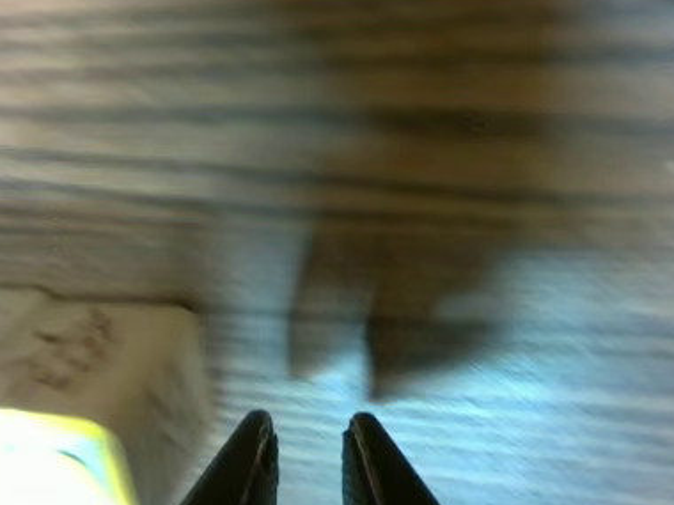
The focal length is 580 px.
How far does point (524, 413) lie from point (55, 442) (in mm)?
75

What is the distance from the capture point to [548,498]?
0.109 meters

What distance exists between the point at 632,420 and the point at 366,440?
0.155 feet

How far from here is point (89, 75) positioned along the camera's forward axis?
0.288ft

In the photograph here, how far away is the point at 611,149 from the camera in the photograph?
80 millimetres

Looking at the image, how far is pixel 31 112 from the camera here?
92 mm

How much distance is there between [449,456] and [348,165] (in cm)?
5.8

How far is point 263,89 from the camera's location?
84 mm

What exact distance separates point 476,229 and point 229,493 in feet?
0.166

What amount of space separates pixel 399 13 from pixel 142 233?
56 millimetres

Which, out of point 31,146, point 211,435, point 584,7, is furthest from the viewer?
point 211,435

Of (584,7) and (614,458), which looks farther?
(614,458)

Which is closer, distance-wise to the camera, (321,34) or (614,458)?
(321,34)

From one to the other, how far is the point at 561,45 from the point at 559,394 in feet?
0.184

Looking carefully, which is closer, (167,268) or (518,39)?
(518,39)

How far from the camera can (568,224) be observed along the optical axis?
85 millimetres

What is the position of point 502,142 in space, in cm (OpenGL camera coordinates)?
(2.3, 1.6, -8.2)

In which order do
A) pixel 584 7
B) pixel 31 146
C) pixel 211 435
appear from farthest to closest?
pixel 211 435
pixel 31 146
pixel 584 7

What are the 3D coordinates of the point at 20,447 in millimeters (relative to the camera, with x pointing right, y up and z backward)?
(-47, -29, -84)

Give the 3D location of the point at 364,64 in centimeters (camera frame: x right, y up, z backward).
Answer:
(0.4, 2.6, -8.0)

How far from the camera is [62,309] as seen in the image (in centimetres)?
10.5

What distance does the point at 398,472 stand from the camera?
0.238 feet

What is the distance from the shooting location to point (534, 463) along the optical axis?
0.106 meters
